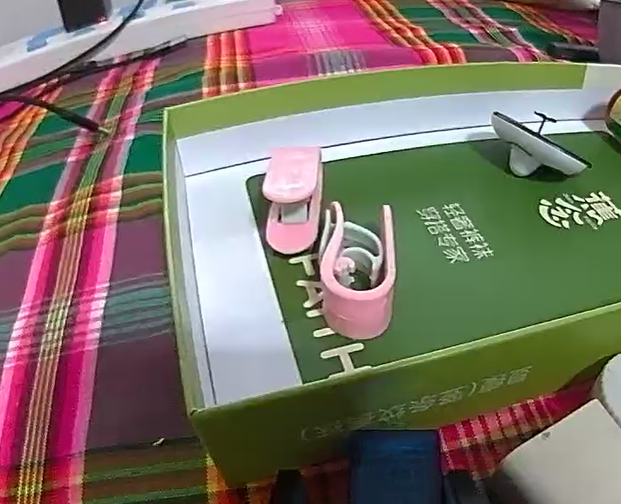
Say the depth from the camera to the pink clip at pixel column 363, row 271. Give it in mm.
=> around 160 mm
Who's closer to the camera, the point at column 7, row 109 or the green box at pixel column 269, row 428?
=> the green box at pixel column 269, row 428
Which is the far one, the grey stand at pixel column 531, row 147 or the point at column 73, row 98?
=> the point at column 73, row 98
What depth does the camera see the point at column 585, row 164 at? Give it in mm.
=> around 193 mm
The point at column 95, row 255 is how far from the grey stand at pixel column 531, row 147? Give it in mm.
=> around 175 mm
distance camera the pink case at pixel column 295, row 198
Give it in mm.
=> around 166 mm
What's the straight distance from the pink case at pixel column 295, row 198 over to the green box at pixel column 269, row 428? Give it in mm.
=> around 79 mm
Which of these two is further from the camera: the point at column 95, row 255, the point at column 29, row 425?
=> the point at column 95, row 255
